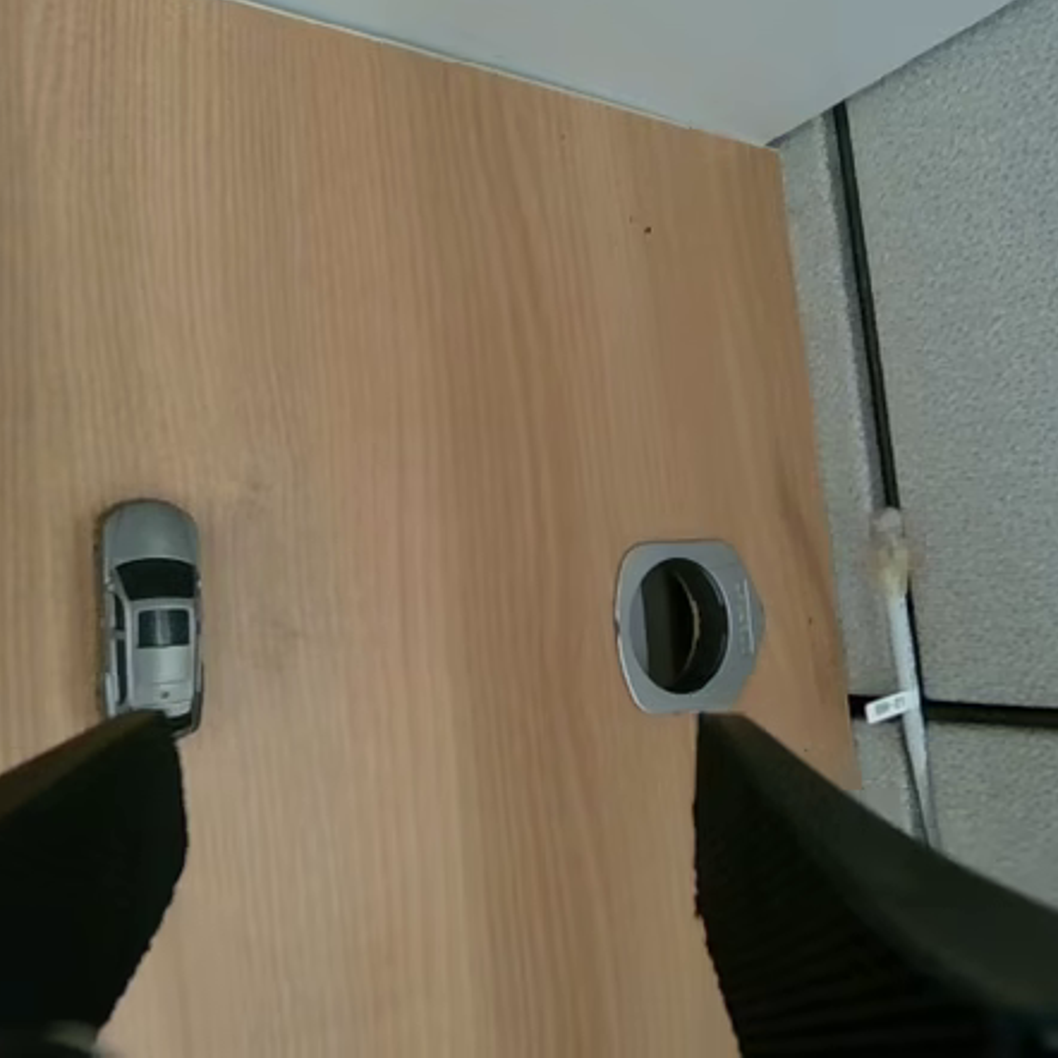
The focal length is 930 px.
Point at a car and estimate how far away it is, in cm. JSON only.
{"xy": [144, 544], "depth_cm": 25.6}
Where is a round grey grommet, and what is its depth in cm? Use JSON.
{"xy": [688, 604], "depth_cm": 38.9}
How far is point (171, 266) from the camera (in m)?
0.28
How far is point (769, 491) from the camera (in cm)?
42.5
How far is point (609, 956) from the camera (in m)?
0.34
